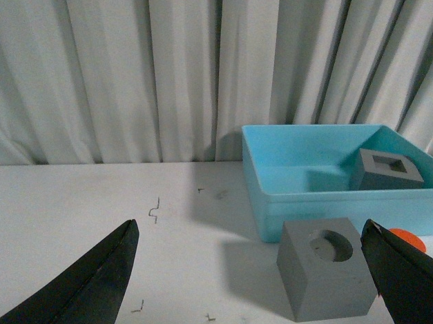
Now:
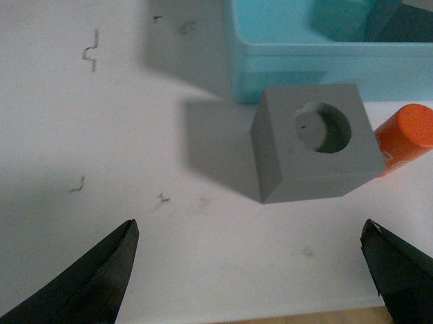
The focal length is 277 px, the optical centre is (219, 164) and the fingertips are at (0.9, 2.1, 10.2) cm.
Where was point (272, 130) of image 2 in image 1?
[294, 248]
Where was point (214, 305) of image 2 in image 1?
out of view
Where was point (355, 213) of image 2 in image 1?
out of view
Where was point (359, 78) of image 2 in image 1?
[350, 216]
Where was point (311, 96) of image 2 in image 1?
[318, 225]
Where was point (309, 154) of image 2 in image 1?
[324, 262]
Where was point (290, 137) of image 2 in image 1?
[308, 251]
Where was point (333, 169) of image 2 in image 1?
[345, 272]
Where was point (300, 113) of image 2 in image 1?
[313, 238]
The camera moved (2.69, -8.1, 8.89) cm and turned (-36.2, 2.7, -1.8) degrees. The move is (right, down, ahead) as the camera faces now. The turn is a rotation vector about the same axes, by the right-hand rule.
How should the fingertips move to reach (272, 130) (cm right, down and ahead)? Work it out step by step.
In image 1: (294, 248)
Lens distortion: small
With the camera's turn undone = (294, 248) rotated by (36.2, -2.7, 1.8) degrees = (281, 69)
Parallax in y = 69 - 130 = -61 px
Pixels from centre = 69 - 164 = -95 px
Depth = (focal length · move down - pixels from centre · move ahead) / parallax = (277 · (-8.1) - (-95) · 8.89) / (-61) = (-2243.7 - (-844.55)) / (-61) = -1399.15 / (-61) = 22.9 cm
Right of the camera = (x - centre x) · depth / focal length = (272 - 219) · 22.9 / 277 = 4.4 cm
Down from the camera = (y - centre y) · depth / focal length = (130 - 164) · 22.9 / 277 = -2.8 cm
From the fingertips = (right, down, depth) - fingertips = (4.4, -2.8, 22.9) - (0.9, 2.1, 10.2) = (3.5, -4.9, 12.7) cm
Between the fingers? no
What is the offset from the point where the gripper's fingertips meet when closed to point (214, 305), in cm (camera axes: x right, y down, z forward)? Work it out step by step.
In image 1: out of view, so can't triangulate
Depth by eye ≈ 25.1 cm
Right of the camera = (x - centre x) · depth / focal length = (214 - 219) · 25.1 / 277 = -0.5 cm
Down from the camera = (y - centre y) · depth / focal length = (305 - 164) · 25.1 / 277 = 12.8 cm
From the fingertips = (right, down, depth) - fingertips = (-0.5, 12.8, 25.1) - (0.9, 2.1, 10.2) = (-1.4, 10.7, 14.9) cm
Between the fingers? no
